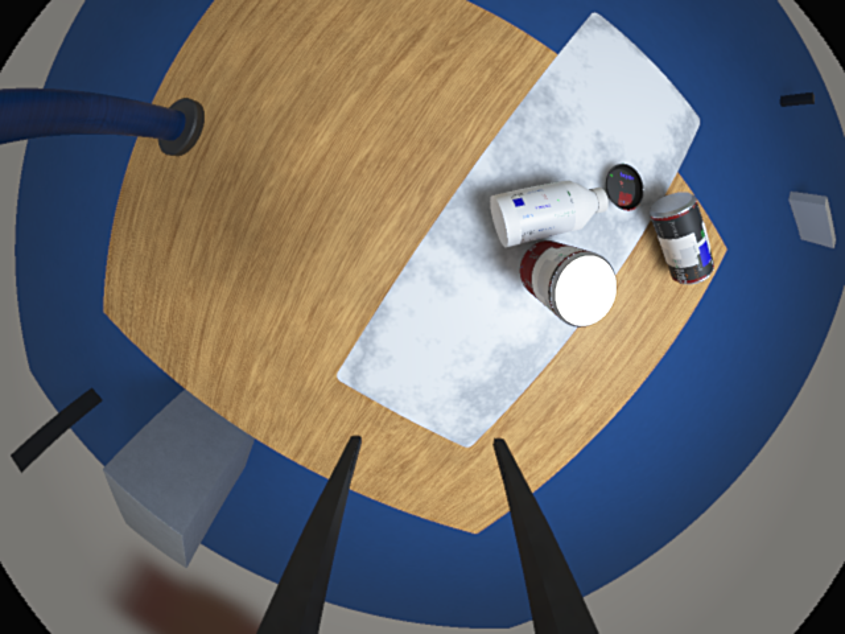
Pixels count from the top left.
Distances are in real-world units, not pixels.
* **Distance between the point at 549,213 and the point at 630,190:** 16 centimetres
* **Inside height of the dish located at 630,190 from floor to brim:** 1 centimetre
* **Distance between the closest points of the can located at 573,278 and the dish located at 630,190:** 9 centimetres
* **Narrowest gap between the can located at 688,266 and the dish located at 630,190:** 2 centimetres
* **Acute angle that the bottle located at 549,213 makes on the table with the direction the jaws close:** 18 degrees
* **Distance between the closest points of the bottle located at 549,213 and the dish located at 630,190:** 2 centimetres
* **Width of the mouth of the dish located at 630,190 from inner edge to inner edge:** 6 centimetres
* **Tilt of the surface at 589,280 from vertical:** 90 degrees
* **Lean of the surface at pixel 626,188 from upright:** 90 degrees
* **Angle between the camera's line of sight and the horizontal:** 71 degrees
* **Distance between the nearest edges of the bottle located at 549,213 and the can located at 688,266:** 8 centimetres
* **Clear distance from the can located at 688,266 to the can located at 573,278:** 13 centimetres
